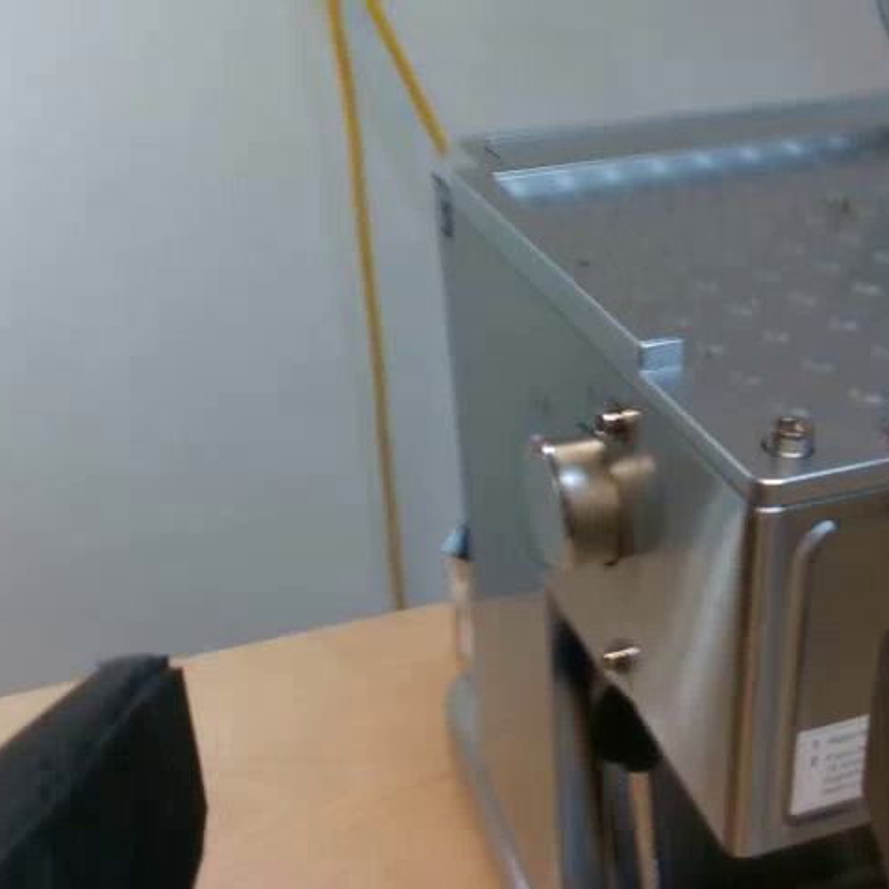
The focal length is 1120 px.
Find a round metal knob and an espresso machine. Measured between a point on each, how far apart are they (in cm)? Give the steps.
Round metal knob: at (573, 499), depth ~ 28.6 cm
Espresso machine: at (767, 341), depth ~ 26.5 cm
Difference across the image ~ 5.8 cm
Depth difference = 28.6 - 26.5 = 2.1 cm
Total distance = sqrt(difference across the image**2 + depth difference**2) = sqrt(5.8**2 + 2.1**2) = 6.2 cm
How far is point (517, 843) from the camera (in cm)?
46.6
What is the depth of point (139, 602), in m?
1.172
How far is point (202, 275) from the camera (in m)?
1.044
